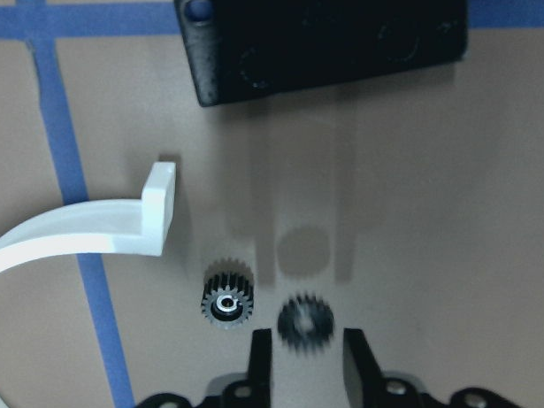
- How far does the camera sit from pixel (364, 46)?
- approx. 134 millimetres
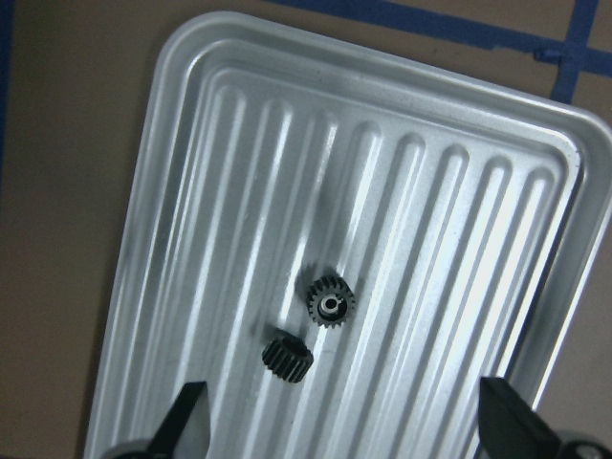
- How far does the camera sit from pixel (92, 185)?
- approx. 194 millimetres
